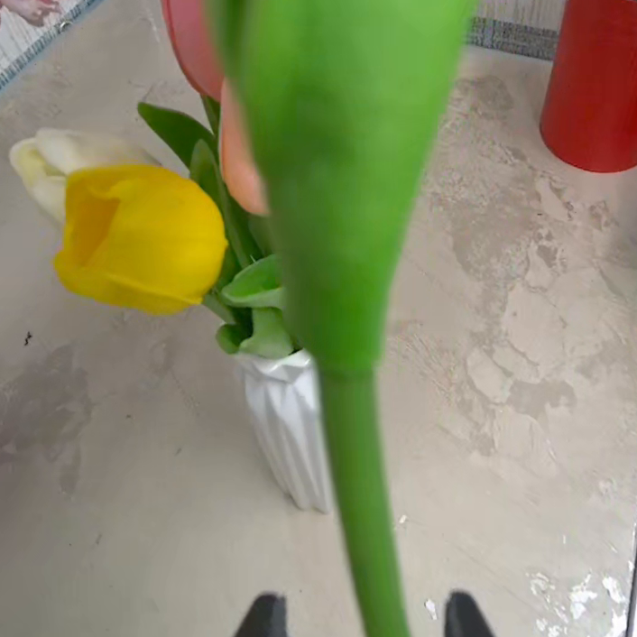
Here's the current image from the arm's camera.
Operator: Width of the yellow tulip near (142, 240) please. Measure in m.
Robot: ~0.037 m.
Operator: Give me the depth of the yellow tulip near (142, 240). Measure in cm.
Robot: ~13.4 cm.
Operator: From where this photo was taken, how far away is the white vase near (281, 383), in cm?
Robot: ~27.8 cm.
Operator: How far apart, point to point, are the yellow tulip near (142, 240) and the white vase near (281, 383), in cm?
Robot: ~15.3 cm.
